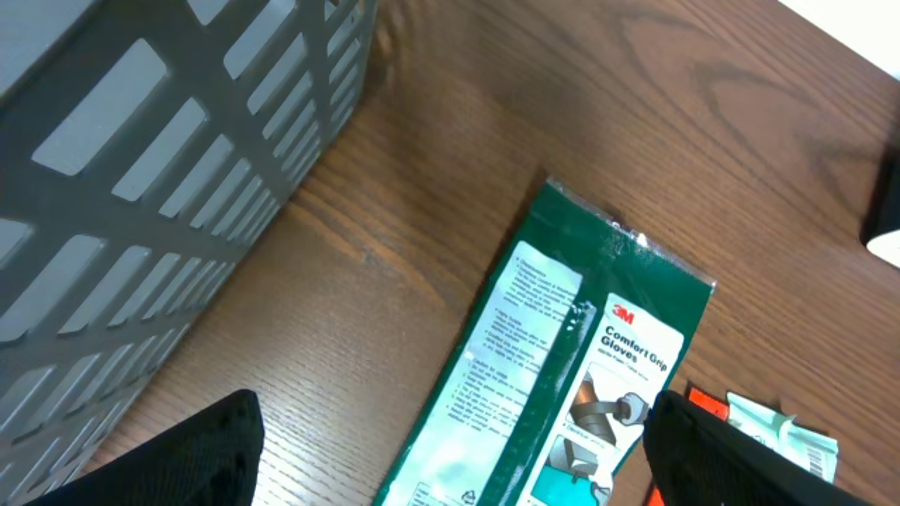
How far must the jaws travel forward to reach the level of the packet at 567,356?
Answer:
about 156 millimetres
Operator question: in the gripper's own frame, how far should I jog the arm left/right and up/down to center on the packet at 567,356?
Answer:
71 millimetres to the right; 110 millimetres down
